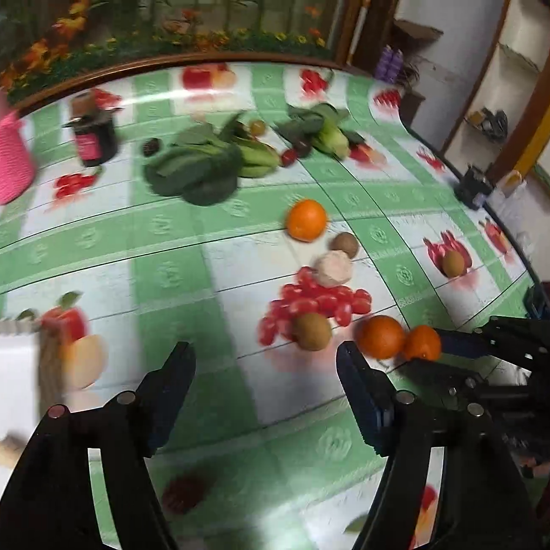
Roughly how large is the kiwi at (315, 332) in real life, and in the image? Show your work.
Real size ~ 2.7 cm
Endpoints: (291, 332), (332, 332)
Size in the image = 332 - 291 = 41 px
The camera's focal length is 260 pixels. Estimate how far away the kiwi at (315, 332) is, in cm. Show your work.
Distance = focal length * real size / size in the image = 260 * 2.7 / 41 = 17.1 cm
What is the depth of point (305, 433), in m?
0.14
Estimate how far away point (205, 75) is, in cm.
31.7
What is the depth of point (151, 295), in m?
0.17
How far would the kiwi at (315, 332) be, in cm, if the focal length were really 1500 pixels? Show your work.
Distance = focal length * real size / size in the image = 1500 * 2.7 / 41 = 98.8 cm
